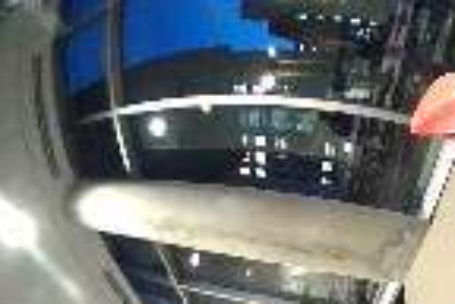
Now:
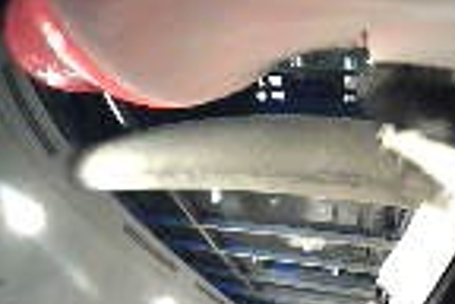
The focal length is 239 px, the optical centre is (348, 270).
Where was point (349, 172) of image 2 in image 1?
[333, 246]
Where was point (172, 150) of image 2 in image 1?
[174, 206]
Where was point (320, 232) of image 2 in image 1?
[293, 303]
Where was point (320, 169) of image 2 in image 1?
[308, 242]
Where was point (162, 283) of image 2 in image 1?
out of view
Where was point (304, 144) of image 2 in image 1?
[297, 219]
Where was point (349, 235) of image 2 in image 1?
out of view
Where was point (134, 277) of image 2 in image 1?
out of view
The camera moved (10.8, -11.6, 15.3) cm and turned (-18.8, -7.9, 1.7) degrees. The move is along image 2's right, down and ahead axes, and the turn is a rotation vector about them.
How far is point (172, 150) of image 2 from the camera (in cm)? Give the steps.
Same point in image 1: (174, 206)
Lens distortion: too large to triangulate
Estimated depth ≈ 145.8 cm
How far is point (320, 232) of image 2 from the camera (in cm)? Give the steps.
Same point in image 1: (293, 303)
Lens distortion: small
Without the rotation = (293, 303) rotated by (18.8, 7.9, -1.7) degrees = (327, 225)
Shift in x = 327 - 320 = 7 px, too small to triangulate
Estimated depth ≈ 354.2 cm
